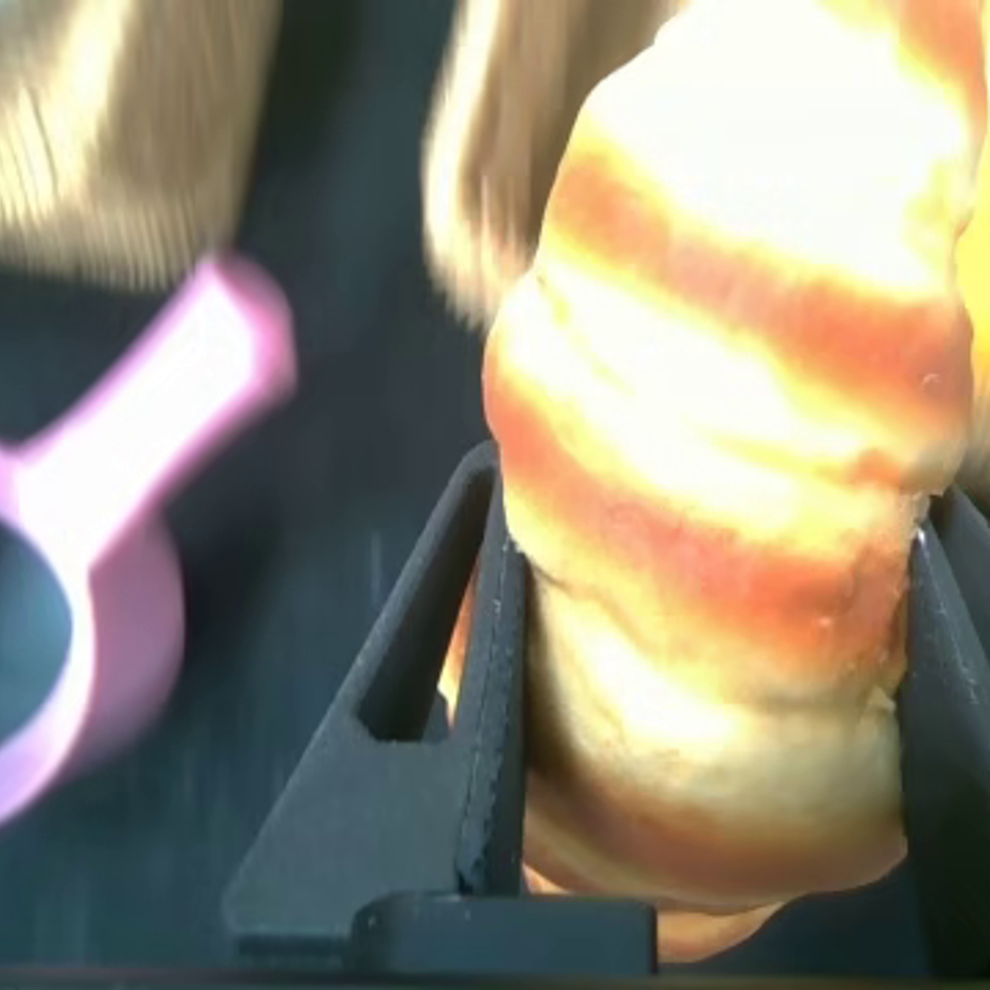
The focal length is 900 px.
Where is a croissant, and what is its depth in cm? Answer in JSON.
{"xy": [730, 353], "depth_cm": 8.3}
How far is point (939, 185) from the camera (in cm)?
8.5
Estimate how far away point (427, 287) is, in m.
0.264
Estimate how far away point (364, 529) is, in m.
0.265
